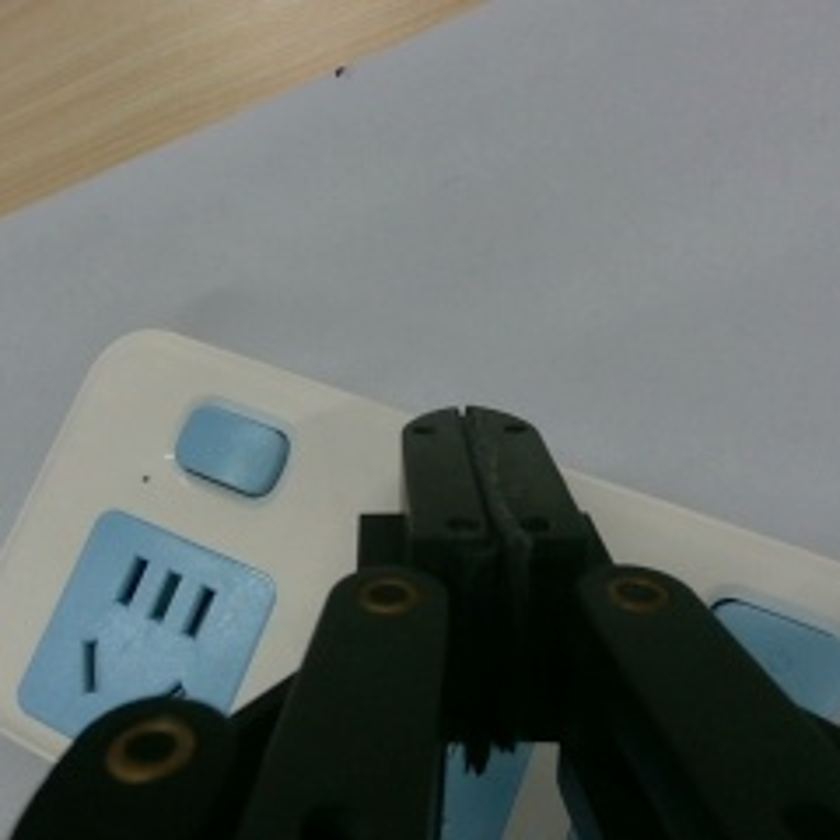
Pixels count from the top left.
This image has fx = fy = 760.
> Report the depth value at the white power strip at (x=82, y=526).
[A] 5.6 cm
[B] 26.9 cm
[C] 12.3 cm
[C] 12.3 cm
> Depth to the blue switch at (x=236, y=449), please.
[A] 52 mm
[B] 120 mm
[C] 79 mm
[B] 120 mm
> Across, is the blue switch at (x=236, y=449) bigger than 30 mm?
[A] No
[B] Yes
[A] No
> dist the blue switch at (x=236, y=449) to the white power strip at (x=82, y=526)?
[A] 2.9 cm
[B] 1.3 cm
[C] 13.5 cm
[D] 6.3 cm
[A] 2.9 cm
